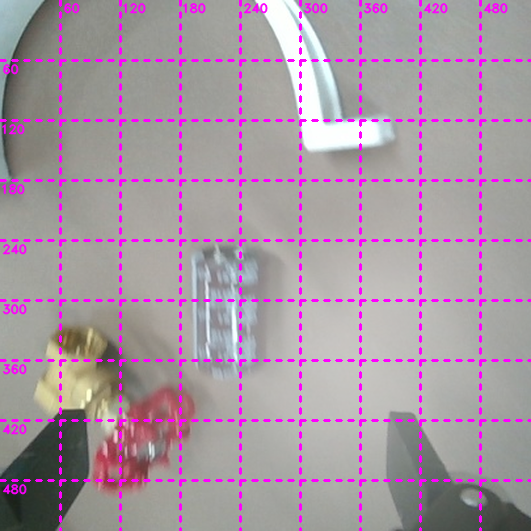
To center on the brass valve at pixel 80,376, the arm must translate left.
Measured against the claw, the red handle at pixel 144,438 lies left.
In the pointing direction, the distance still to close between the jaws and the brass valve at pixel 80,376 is 6.3cm.
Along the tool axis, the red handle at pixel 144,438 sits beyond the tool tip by 3.6cm.
